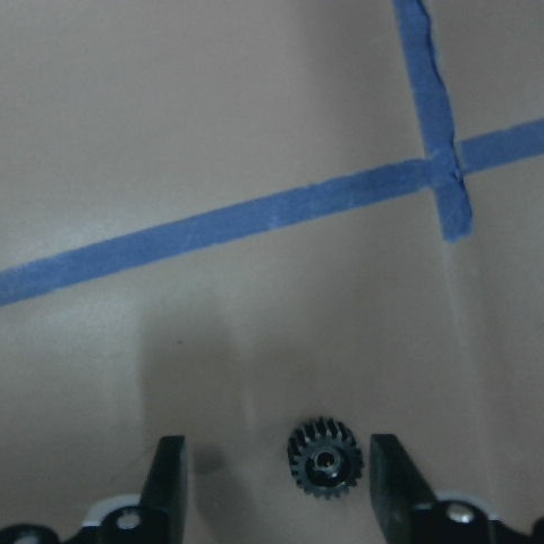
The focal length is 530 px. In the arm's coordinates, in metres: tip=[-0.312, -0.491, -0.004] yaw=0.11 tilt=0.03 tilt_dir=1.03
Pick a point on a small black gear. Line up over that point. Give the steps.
Small black gear: pixel (325, 453)
Spot straight below the gripper: (276, 458)
Error right in the picture: about 0.014 m
Error up in the picture: about 0.003 m
Picture right, in the arm's axes = (cos(yaw), sin(yaw)) = (cos(0.11), sin(0.11)) = (0.994, 0.110)
Picture up, in the arm's axes = (-sin(yaw), cos(yaw)) = (-0.110, 0.994)
Move = error right * picture right + error up * picture up = 0.014 * (0.994, 0.110) + 0.003 * (-0.110, 0.994) = (0.014, 0.005) m
Target = tip + move = (-0.312, -0.491) + (0.014, 0.005) = (-0.298, -0.486) m
Length of the move = sqrt(0.014^2 + 0.005^2) = 0.015 m
Lined up before moving (within 0.02 m)? 0.015 < 0.02, so yes
